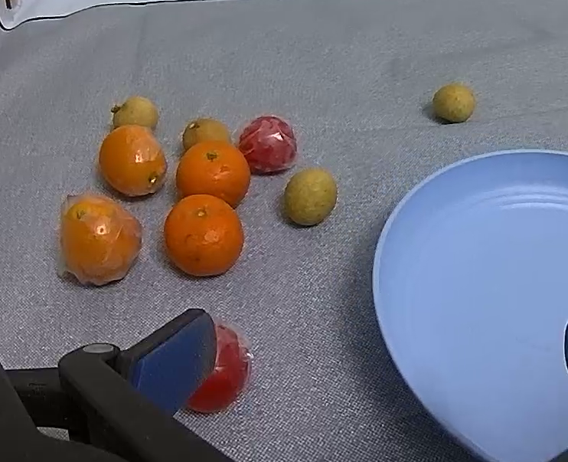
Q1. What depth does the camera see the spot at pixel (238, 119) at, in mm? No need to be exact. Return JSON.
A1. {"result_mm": 352}

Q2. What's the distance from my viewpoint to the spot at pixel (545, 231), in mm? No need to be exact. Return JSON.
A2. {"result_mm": 272}

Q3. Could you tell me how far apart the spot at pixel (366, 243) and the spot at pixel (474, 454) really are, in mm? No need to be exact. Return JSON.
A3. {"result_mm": 124}

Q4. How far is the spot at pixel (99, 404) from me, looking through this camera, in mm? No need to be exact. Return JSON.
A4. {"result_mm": 83}

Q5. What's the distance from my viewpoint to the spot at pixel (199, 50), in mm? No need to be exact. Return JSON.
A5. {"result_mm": 413}

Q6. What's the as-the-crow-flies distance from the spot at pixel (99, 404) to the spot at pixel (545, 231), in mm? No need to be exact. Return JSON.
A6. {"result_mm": 251}

